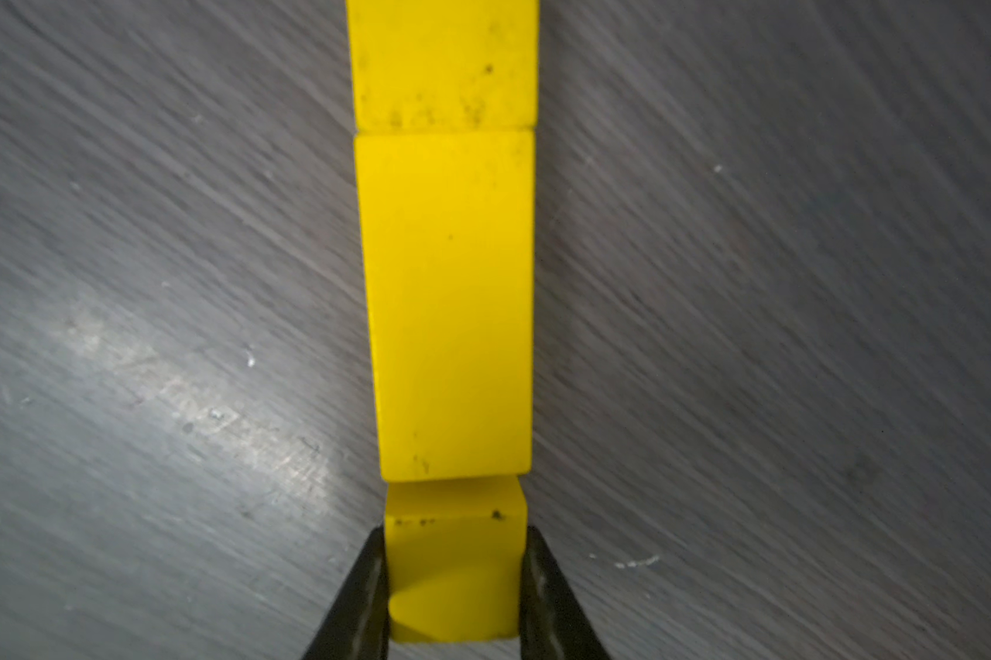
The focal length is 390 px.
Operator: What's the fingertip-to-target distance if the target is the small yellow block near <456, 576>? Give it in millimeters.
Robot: 15 mm
